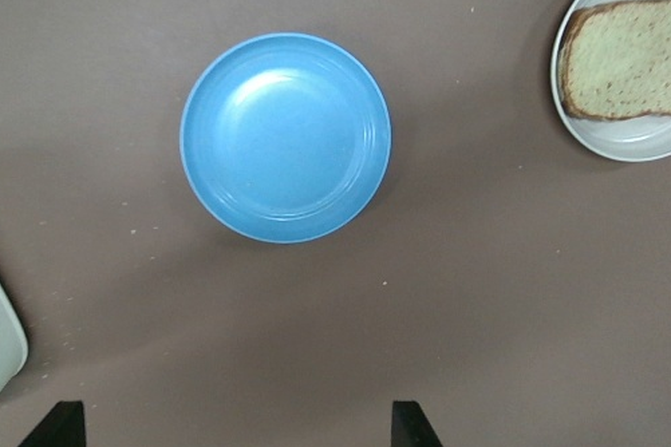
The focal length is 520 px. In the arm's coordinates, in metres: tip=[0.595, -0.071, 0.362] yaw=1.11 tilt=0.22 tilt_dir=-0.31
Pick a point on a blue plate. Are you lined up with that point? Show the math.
Blue plate: pixel (285, 129)
Going straight down, the gripper lands at: (250, 166)
Offset right in the image ≈ 0.036 m
Offset up in the image ≈ 0.036 m
Image right, in the arm's axes = (cos(yaw), sin(yaw)) = (cos(1.11), sin(1.11)) = (0.445, 0.896)
Image up, in the arm's axes = (-sin(yaw), cos(yaw)) = (-0.896, 0.445)
Move = offset right × image right + offset up × image up = 0.036 × (0.445, 0.896) + 0.036 × (-0.896, 0.445) = (-0.016, 0.048) m
Target = tip + move = (0.595, -0.071) + (-0.016, 0.048) = (0.579, -0.023) m
Length of the move = √((-0.016)² + 0.048²) = 0.051 m
Lined up (within 0.02 m)? 0.051 ≥ 0.02, so no
